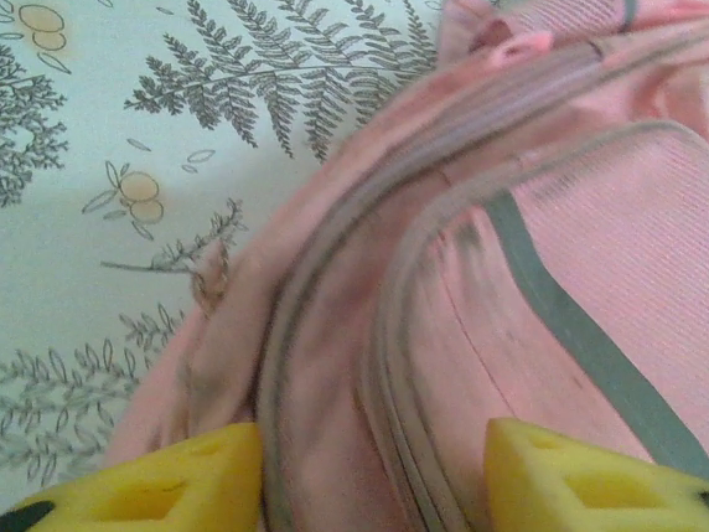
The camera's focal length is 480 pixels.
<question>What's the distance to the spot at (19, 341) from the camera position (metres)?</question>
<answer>Looking through the camera, the spot at (19, 341) is about 0.115m away.</answer>
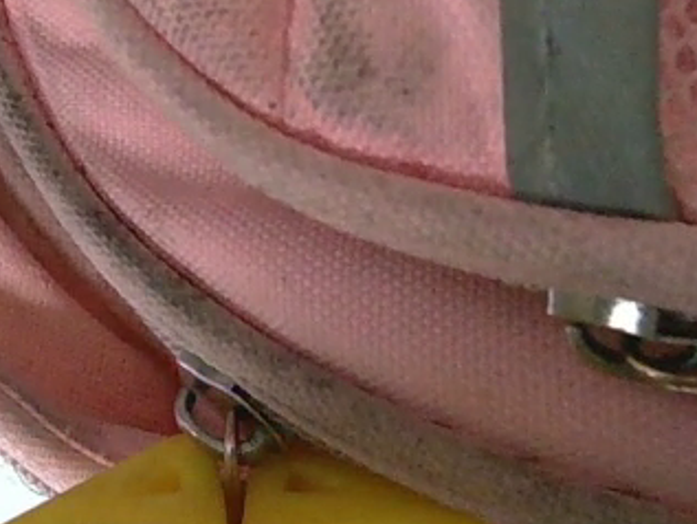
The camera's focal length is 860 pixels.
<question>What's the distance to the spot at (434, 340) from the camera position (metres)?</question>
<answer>Looking through the camera, the spot at (434, 340) is about 0.074m away.</answer>
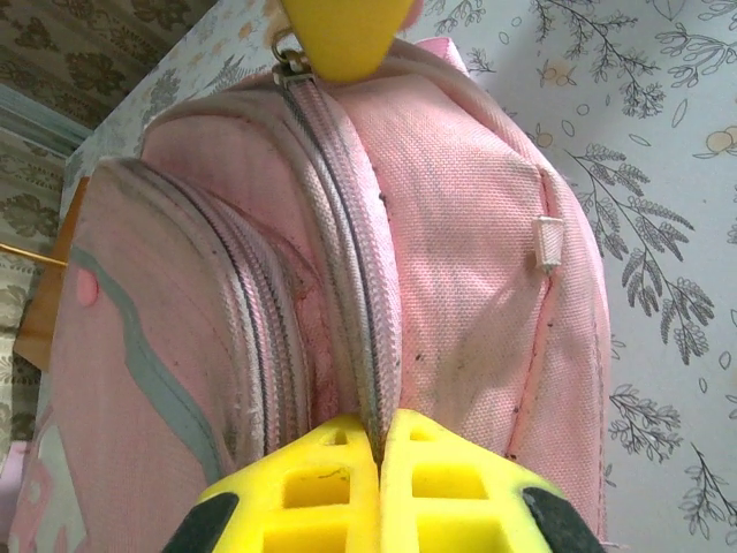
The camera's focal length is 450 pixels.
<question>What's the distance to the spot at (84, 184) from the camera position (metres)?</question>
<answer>Looking through the camera, the spot at (84, 184) is about 0.518m away.</answer>
